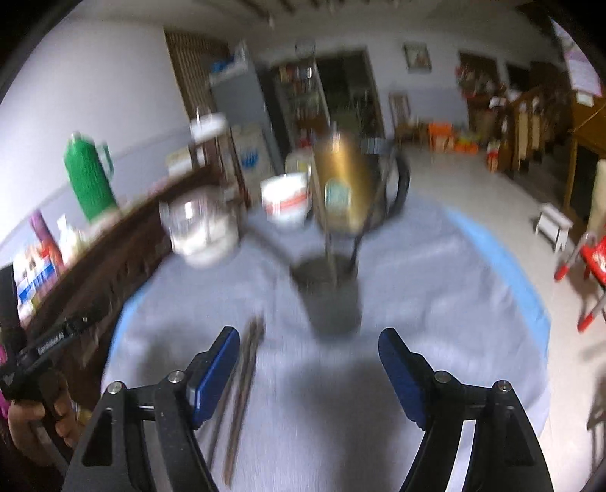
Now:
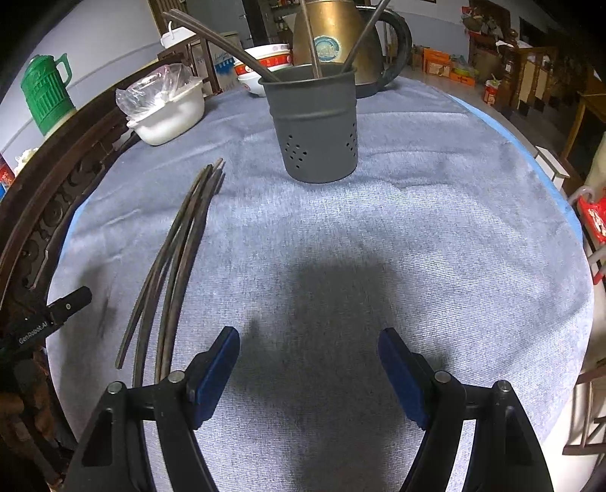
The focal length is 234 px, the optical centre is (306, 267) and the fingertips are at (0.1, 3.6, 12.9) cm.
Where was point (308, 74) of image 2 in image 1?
[322, 263]
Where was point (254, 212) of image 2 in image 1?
[290, 363]
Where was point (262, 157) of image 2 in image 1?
[292, 308]
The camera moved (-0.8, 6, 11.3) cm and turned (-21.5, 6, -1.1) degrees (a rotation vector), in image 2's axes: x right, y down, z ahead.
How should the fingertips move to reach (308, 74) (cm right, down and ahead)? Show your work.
In image 1: (322, 263)
Lens distortion: too large to triangulate
Estimated depth ≈ 16.5 cm
Right of the camera ≈ 0.1 cm
Down from the camera ≈ -18.3 cm
From the fingertips = (right, down, depth) - fingertips = (0.1, -18.3, 16.5) - (0.1, 3.6, 12.9) = (0.0, -21.9, 3.6) cm
Is that point where the fingertips would close? no
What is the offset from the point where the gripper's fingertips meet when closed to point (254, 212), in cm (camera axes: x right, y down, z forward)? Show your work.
In image 1: (290, 363)
Lens distortion: too large to triangulate
Estimated depth ≈ 19.8 cm
Right of the camera ≈ -4.6 cm
Down from the camera ≈ -4.8 cm
From the fingertips = (right, down, depth) - fingertips = (-4.6, -4.8, 19.8) - (0.1, 3.6, 12.9) = (-4.7, -8.4, 6.9) cm
Is that point where the fingertips would close? no
